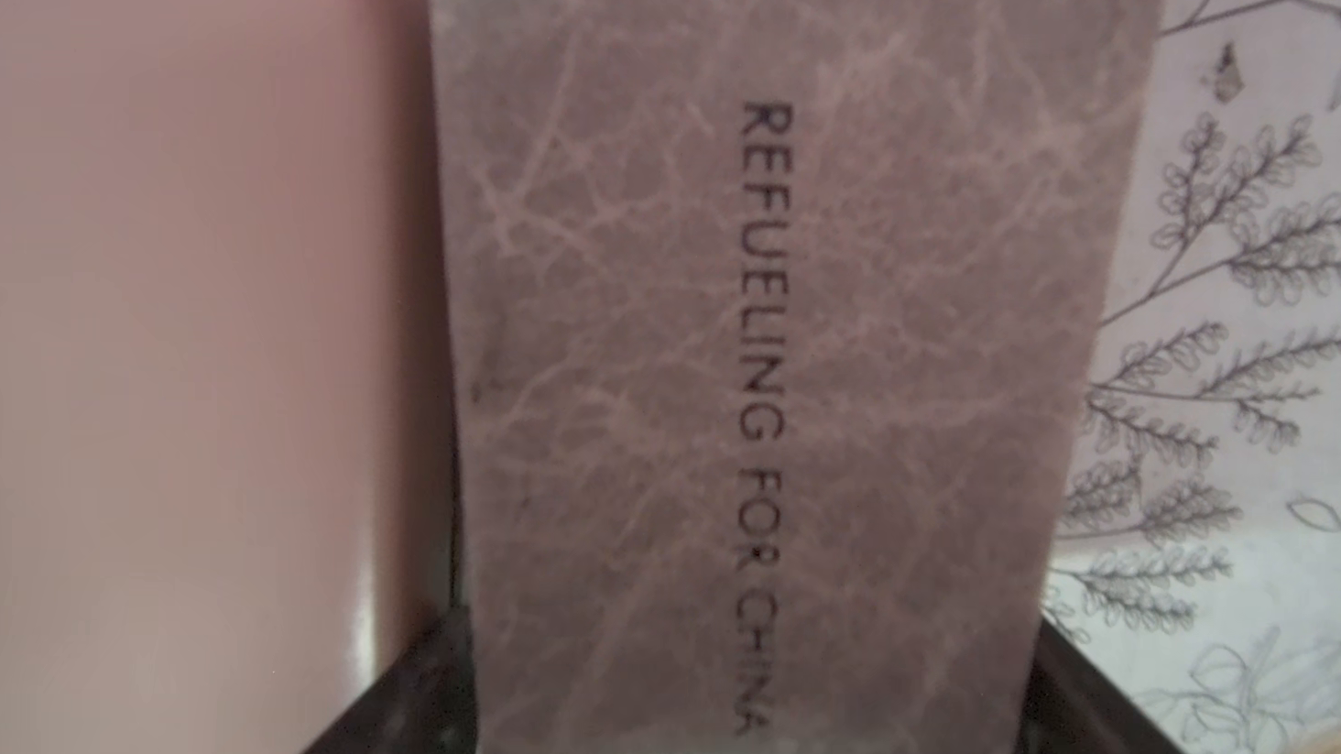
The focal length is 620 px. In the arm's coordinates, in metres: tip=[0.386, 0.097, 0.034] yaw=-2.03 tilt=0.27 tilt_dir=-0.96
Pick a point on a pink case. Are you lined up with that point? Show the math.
Pink case: at (152, 278)
Where the gripper would land: (739, 651)
Gap right in the picture ~ -0.067 m
Gap up in the picture ~ 0.056 m
Picture right, in the arm's axes = (cos(yaw), sin(yaw)) = (cos(-2.03), sin(-2.03)) = (-0.443, -0.896)
Picture up, in the arm's axes = (-sin(yaw), cos(yaw)) = (0.896, -0.443)
Move = gap right * picture right + gap up * picture up = -0.067 * (-0.443, -0.896) + 0.056 * (0.896, -0.443) = (0.080, 0.035) m
New position = tip + move = (0.386, 0.097) + (0.080, 0.035) = (0.466, 0.132) m
Length of the move = sqrt(0.080**2 + 0.035**2) = 0.087 m
Lined up (within 0.02 m)? 0.087 >= 0.02, so no
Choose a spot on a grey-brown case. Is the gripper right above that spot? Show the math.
Grey-brown case: at (770, 184)
Where the gripper would land: (739, 651)
Gap right in the picture ~ 0.000 m
Gap up in the picture ~ 0.067 m
Picture right, in the arm's axes = (cos(yaw), sin(yaw)) = (cos(-2.03), sin(-2.03)) = (-0.443, -0.896)
Picture up, in the arm's axes = (-sin(yaw), cos(yaw)) = (0.896, -0.443)
Move = gap right * picture right + gap up * picture up = 0.000 * (-0.443, -0.896) + 0.067 * (0.896, -0.443) = (0.060, -0.030) m
New position = tip + move = (0.386, 0.097) + (0.060, -0.030) = (0.446, 0.067) m
Length of the move = sqrt(0.060**2 + (-0.030)**2) = 0.067 m
Lined up (within 0.02 m)? 0.067 >= 0.02, so no
